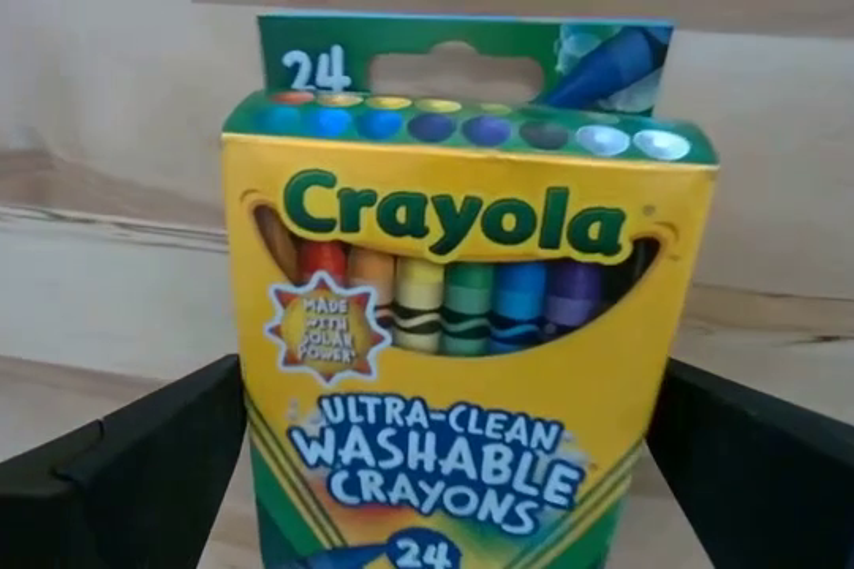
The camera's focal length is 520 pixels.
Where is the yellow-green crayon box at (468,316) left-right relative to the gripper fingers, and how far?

Just about 0.1 cm right.

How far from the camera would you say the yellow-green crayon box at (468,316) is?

8.4 cm or so.

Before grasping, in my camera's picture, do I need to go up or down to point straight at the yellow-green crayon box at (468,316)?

It has to go up to point at the yellow-green crayon box at (468,316).

